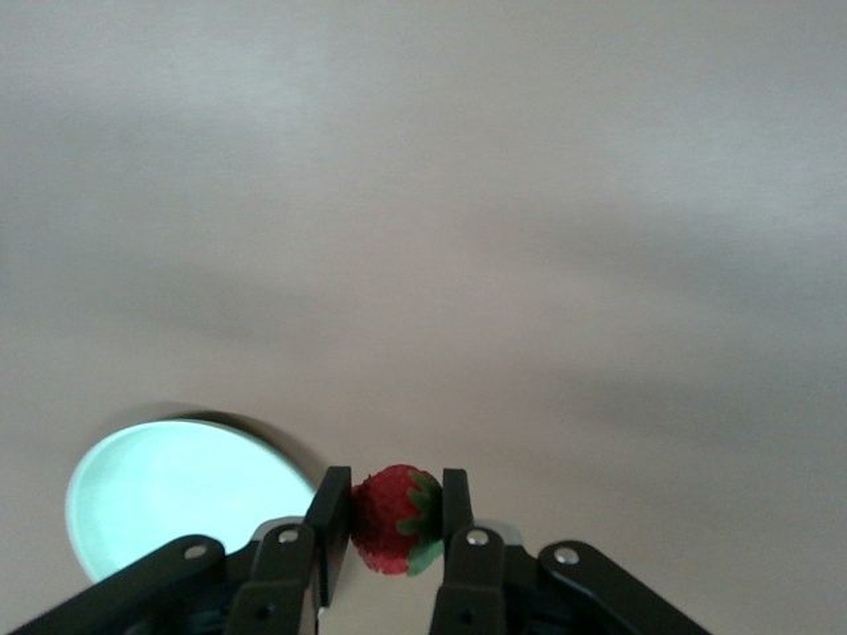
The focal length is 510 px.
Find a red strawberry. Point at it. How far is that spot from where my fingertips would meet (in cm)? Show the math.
Where the fingertips would meet: pixel (395, 517), depth ≈ 16.4 cm
Red strawberry: pixel (393, 517), depth ≈ 14.3 cm
Ahead = object depth - fingertip depth = 14.3 - 16.4 = -2.1 cm
Right of the fingertips ≈ 0.1 cm
Down from the fingertips ≈ -0.8 cm
Straight-line distance = √(ahead² + right² + down²) = √((-2.1)² + 0.1² + (-0.8)²) = 2.2 cm
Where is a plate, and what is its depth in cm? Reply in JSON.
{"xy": [179, 494], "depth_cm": 38.0}
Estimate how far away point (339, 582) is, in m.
0.40
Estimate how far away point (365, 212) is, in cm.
31.0
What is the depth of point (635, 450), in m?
0.34
